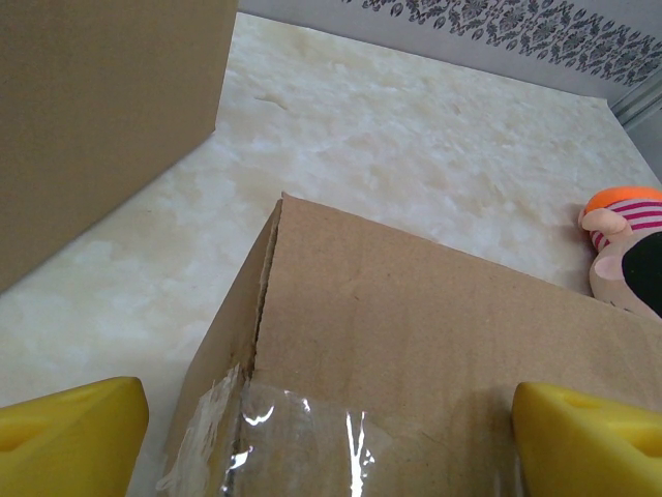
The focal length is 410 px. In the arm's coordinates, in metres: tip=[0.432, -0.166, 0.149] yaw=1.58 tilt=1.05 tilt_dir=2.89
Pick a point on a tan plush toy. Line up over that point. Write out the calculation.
Tan plush toy: at (622, 217)
Going straight down, the gripper lands at: (327, 400)
Error right in the image ≈ 0.352 m
Error up in the image ≈ 0.212 m
Image right, in the arm's axes = (cos(yaw), sin(yaw)) = (cos(1.58), sin(1.58)) = (-0.009, 1.000)
Image up, in the arm's axes = (-sin(yaw), cos(yaw)) = (-1.000, -0.009)
Move = error right × image right + error up × image up = 0.352 × (-0.009, 1.000) + 0.212 × (-1.000, -0.009) = (-0.215, 0.350) m
New position = tip + move = (0.432, -0.166) + (-0.215, 0.350) = (0.217, 0.184) m
Distance to move = √((-0.215)² + 0.350²) = 0.411 m
Lined up to begin with (within 0.02 m)? 0.411 ≥ 0.02, so no
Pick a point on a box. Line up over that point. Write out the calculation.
Box: at (111, 83)
Going straight down, the gripper lands at: (327, 400)
Error right in the image ≈ -0.078 m
Error up in the image ≈ 0.128 m
Image right, in the arm's axes = (cos(yaw), sin(yaw)) = (cos(1.58), sin(1.58)) = (-0.009, 1.000)
Image up, in the arm's axes = (-sin(yaw), cos(yaw)) = (-1.000, -0.009)
Move = error right × image right + error up × image up = -0.078 × (-0.009, 1.000) + 0.128 × (-1.000, -0.009) = (-0.127, -0.079) m
New position = tip + move = (0.432, -0.166) + (-0.127, -0.079) = (0.305, -0.245) m
Distance to move = √((-0.127)² + (-0.079)²) = 0.150 m
Lined up to begin with (within 0.02 m)? 0.150 ≥ 0.02, so no
